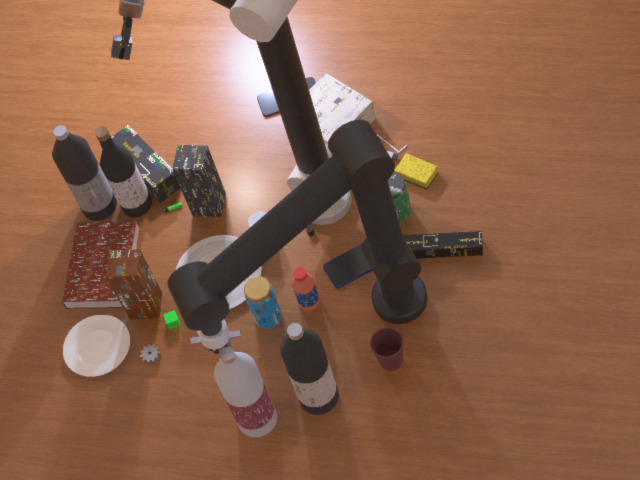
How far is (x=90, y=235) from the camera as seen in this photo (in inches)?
129.74

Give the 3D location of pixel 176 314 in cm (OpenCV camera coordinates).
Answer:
(-32.7, 17.0, 316.5)

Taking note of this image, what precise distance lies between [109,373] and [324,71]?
0.944 meters

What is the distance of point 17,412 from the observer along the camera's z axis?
3.113 m

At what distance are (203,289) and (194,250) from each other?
0.556 meters

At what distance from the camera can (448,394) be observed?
9.752 feet

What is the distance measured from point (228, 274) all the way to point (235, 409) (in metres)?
0.341

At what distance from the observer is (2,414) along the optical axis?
10.225 feet

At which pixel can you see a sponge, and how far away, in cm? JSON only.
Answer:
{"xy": [417, 171], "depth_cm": 325.3}

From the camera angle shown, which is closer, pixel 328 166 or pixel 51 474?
pixel 328 166

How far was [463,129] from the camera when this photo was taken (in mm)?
3329

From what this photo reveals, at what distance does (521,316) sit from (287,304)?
0.527 m

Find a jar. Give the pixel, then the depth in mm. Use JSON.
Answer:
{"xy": [262, 302], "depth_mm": 3027}

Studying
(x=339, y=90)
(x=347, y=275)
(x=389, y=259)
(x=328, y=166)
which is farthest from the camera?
(x=339, y=90)

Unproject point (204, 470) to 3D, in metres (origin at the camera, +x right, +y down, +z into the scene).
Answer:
(-0.247, 0.493, 2.968)

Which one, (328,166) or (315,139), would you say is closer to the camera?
(328,166)

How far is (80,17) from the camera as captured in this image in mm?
3716

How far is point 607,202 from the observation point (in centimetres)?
316.1

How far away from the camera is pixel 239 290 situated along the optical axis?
125.21 inches
